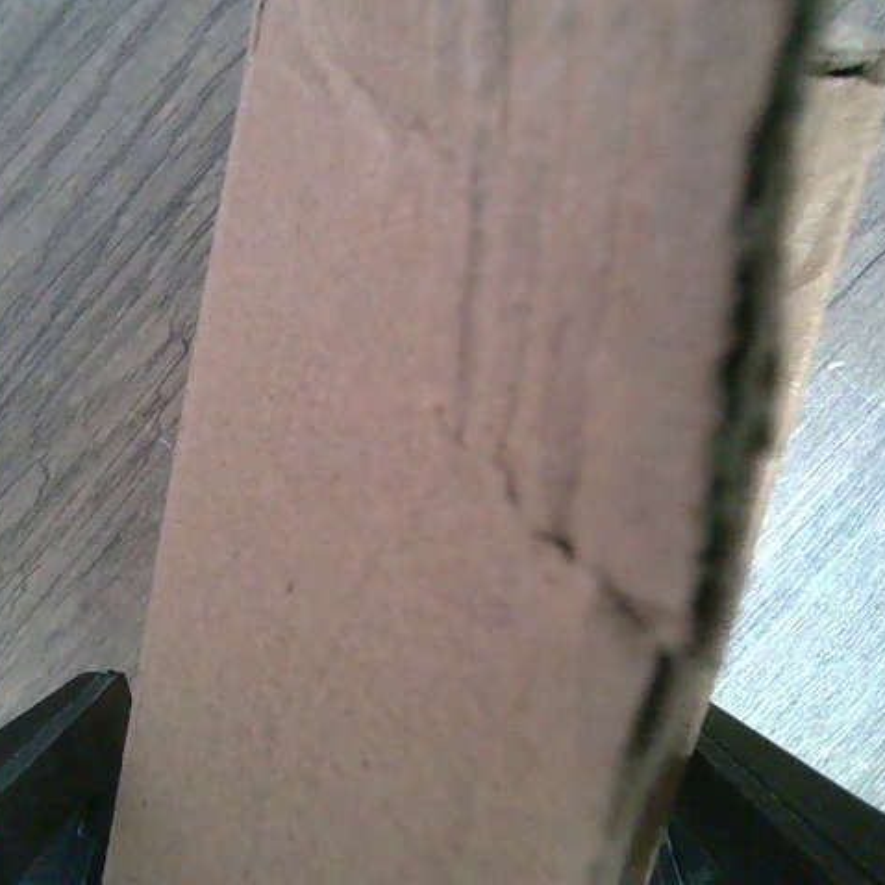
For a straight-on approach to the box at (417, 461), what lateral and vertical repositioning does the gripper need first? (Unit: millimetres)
Right: 4 mm; up: 43 mm.

